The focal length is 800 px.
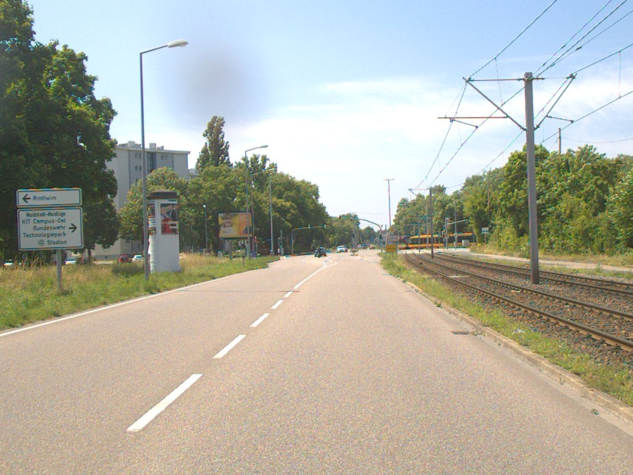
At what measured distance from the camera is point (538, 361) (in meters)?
10.7

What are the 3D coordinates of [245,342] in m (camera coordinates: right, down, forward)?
(-1.14, 1.61, 12.93)

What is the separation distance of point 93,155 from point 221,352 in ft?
110

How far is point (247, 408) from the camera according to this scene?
7571mm

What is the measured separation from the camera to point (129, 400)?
808 centimetres

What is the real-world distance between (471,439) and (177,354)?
6.06 metres

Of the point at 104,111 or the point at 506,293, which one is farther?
the point at 104,111

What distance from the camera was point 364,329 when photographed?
1487cm

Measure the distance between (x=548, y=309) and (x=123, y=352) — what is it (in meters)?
10.4

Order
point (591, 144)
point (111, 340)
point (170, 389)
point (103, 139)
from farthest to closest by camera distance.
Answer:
point (591, 144) > point (103, 139) > point (111, 340) > point (170, 389)

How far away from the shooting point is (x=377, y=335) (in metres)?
14.0

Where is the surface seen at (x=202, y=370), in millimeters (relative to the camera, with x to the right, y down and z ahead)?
(-1409, 1571, 10028)

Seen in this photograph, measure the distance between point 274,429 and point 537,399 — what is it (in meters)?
2.97

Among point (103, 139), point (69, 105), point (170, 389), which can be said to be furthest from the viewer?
point (103, 139)

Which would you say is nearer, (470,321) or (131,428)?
(131,428)

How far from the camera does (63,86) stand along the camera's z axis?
147 feet

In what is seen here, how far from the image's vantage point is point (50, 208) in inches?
989

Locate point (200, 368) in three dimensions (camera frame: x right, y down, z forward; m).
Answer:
(-1.46, 1.57, 10.16)

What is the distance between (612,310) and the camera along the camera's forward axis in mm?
16700

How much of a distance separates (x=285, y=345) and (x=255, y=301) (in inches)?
387

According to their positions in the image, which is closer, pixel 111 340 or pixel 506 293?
pixel 111 340

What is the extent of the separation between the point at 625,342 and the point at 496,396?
172 inches

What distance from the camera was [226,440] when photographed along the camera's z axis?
6.40 m
